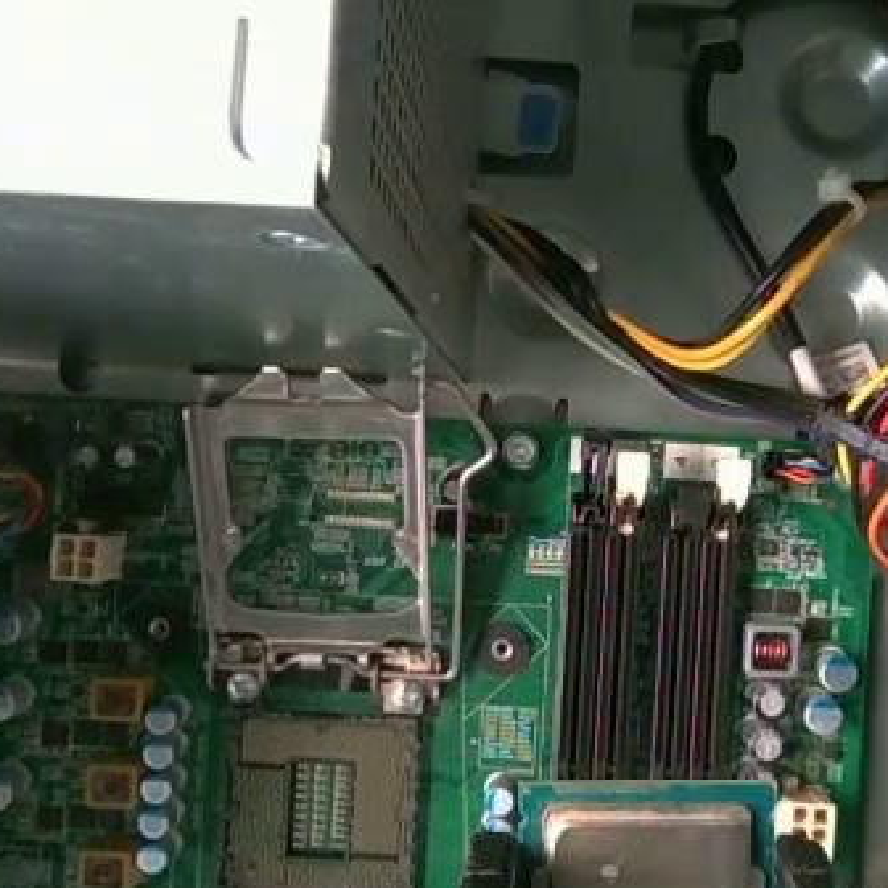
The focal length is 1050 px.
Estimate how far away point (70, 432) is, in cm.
22.5
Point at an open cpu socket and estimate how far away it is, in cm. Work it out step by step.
Location: (323, 810)
Opposite edges: (231, 806), (418, 815)
Size in the image = sqrt((418 - 231)^2 + (815 - 806)^2) = 187 px
Physical size ≈ 4.1 cm
Depth = focal length * physical size / size in the image = 1050 * 4.1 / 187 = 23.0 cm
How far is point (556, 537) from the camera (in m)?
0.229
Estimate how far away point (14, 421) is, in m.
0.225
